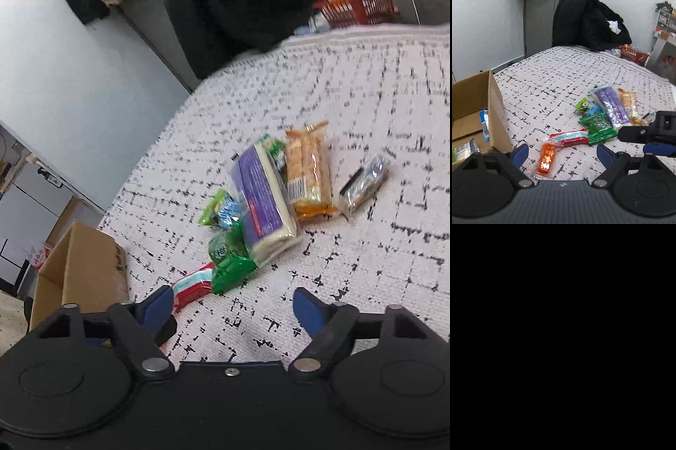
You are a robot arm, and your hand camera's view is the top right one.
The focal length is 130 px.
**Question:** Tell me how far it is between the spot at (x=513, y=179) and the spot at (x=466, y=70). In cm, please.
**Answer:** ~136.7 centimetres.

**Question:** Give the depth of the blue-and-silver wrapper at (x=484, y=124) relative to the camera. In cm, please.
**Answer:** ~21.5 centimetres.

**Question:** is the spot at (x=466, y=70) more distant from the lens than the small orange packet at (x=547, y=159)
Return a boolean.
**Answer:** True

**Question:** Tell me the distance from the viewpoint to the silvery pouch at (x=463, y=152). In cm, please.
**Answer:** ~15.4 centimetres.

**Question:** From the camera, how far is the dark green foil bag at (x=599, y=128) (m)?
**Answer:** ~0.214 metres.

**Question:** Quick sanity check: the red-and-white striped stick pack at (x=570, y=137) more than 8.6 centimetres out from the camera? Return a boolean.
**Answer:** True

